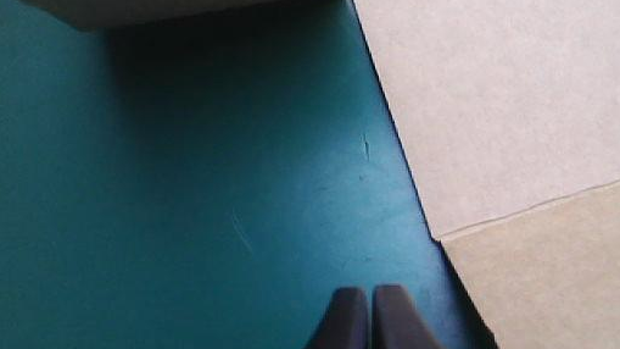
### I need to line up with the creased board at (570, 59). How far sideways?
77 millimeters to the right

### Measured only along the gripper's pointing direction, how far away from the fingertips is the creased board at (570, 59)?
125 millimeters

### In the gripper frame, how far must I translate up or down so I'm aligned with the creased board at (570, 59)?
31 millimeters up

